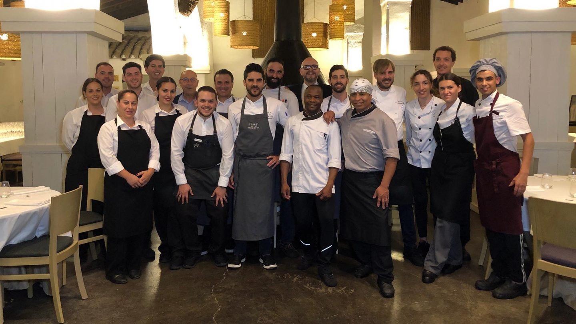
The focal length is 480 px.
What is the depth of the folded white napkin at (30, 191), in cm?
339.1
